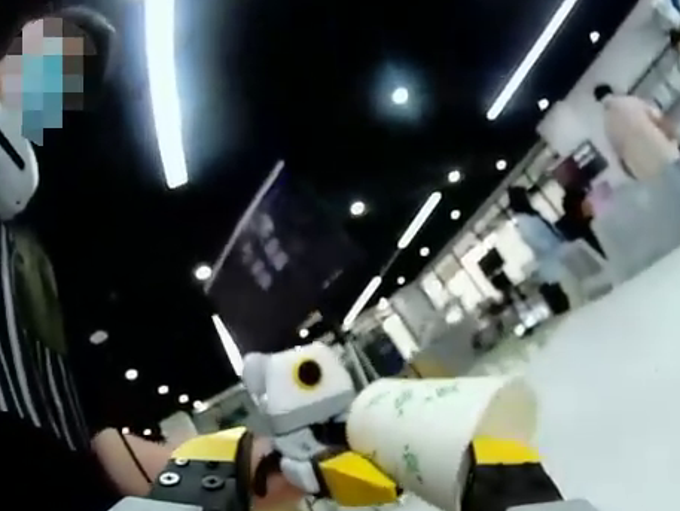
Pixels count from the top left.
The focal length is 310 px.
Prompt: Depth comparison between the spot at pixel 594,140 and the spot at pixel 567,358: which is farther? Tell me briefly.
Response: The spot at pixel 594,140 sits farther back.

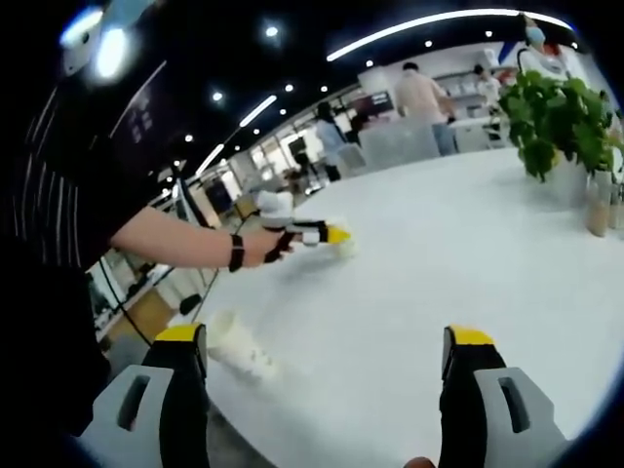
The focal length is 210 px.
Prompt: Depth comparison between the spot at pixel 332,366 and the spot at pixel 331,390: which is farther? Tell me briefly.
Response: The spot at pixel 332,366 sits farther back.

